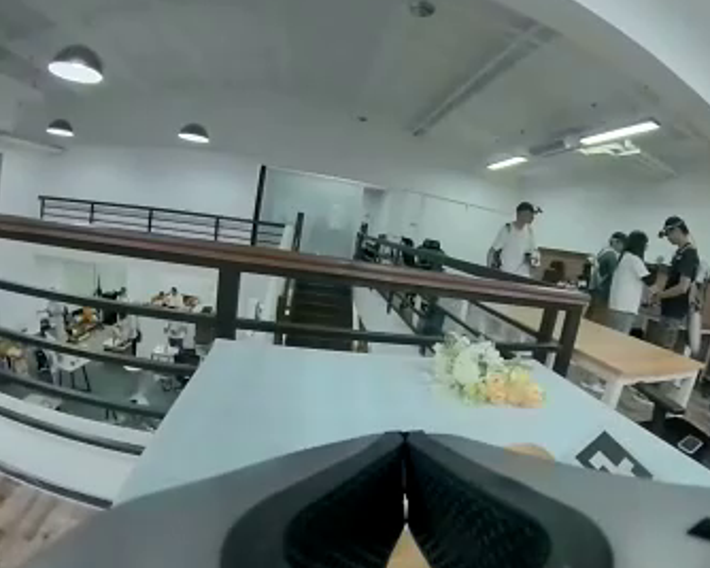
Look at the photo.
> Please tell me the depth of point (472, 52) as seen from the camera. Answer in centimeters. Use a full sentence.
In this image, the depth of point (472, 52) is roughly 322.9 cm.
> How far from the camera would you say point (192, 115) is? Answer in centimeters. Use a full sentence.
From the viewpoint of this photo, point (192, 115) is 541.2 cm away.
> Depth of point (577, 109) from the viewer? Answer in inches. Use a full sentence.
The z-distance from the camera to point (577, 109) is 139.2 in.
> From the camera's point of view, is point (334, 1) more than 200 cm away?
Yes
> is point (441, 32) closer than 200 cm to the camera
No
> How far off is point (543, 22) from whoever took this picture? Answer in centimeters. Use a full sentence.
The camera sees point (543, 22) at a depth of 99.6 cm.
